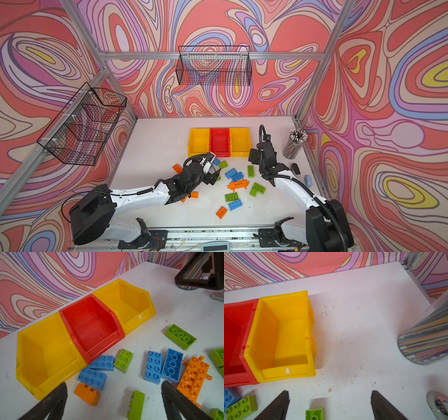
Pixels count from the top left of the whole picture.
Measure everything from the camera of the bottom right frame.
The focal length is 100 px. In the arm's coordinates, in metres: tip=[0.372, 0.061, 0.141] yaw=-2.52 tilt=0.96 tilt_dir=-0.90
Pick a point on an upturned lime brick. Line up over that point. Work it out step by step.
Upturned lime brick: at (314, 417)
Spot straight below the gripper: (335, 397)
Offset right in the image: about -0.040 m
Offset up in the image: about -0.032 m
Image right, in the arm's axes = (cos(yaw), sin(yaw)) = (cos(-2.52), sin(-2.52)) = (-0.813, -0.582)
Image up, in the arm's axes = (-sin(yaw), cos(yaw)) = (0.582, -0.813)
Move = offset right * image right + offset up * image up = -0.040 * (-0.813, -0.582) + (-0.032) * (0.582, -0.813) = (0.014, 0.049) m
New position = tip + move = (0.372, 0.061) + (0.014, 0.049) = (0.386, 0.110) m
Distance to move = sqrt(0.014^2 + 0.049^2) = 0.051 m
Lined up to begin with (within 0.02 m)? 0.051 >= 0.02, so no
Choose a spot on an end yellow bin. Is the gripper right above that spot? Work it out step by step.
End yellow bin: at (284, 374)
Spot straight below the gripper: (335, 397)
Offset right in the image: about -0.103 m
Offset up in the image: about 0.038 m
Image right, in the arm's axes = (cos(yaw), sin(yaw)) = (cos(-2.52), sin(-2.52)) = (-0.813, -0.582)
Image up, in the arm's axes = (-sin(yaw), cos(yaw)) = (0.582, -0.813)
Move = offset right * image right + offset up * image up = -0.103 * (-0.813, -0.582) + 0.038 * (0.582, -0.813) = (0.106, 0.029) m
New position = tip + move = (0.372, 0.061) + (0.106, 0.029) = (0.478, 0.090) m
Distance to move = sqrt(0.106^2 + 0.029^2) = 0.110 m
Lined up (within 0.02 m)? 0.110 >= 0.02, so no
